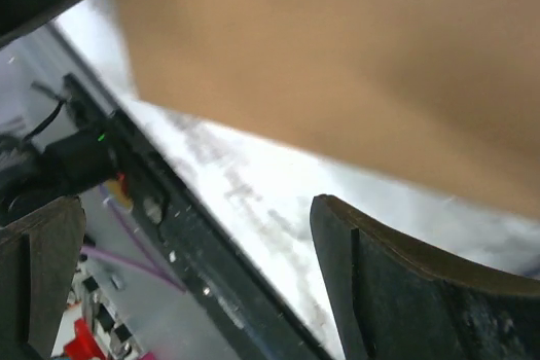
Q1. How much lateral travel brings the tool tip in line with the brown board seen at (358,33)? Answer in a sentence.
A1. I'd say 71 mm to the right.

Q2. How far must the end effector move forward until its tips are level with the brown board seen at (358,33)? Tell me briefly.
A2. Roughly 74 mm.

